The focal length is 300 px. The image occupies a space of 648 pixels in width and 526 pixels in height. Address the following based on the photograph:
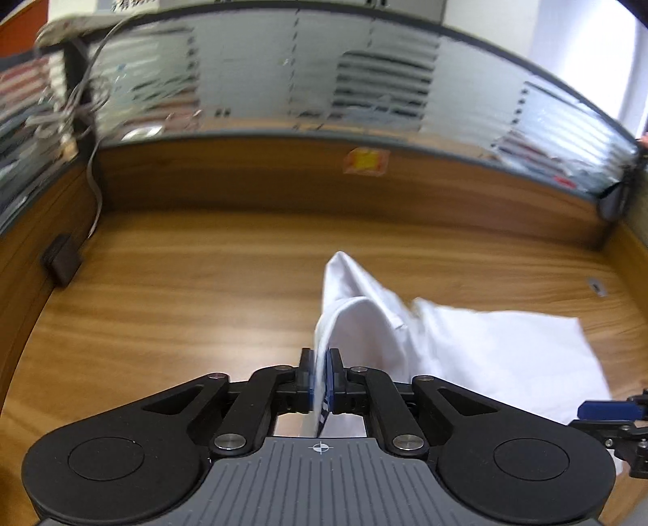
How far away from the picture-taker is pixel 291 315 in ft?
1.061

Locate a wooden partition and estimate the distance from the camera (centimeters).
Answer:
(251, 178), 40.2 centimeters

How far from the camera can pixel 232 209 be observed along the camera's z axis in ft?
1.419

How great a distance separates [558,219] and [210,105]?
25.80 inches

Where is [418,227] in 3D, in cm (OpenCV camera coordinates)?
(15.1, -8.0, 46.7)

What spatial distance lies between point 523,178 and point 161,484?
563mm

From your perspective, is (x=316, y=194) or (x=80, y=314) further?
(x=316, y=194)

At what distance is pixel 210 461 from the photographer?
0.162 ft

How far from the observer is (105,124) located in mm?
333

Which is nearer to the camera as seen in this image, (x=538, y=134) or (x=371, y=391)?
(x=371, y=391)

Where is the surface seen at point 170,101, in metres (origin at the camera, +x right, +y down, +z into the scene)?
(-0.236, -0.271, 0.367)

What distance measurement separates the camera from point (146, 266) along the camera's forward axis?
1.135 feet

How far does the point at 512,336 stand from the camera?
0.316 m

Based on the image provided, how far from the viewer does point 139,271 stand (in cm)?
33.8

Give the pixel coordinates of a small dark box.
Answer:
[61, 259]

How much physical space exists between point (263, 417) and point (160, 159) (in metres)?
0.425

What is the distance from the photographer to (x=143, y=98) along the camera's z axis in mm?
349

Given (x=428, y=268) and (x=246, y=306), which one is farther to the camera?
(x=428, y=268)

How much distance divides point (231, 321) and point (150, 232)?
0.687 ft
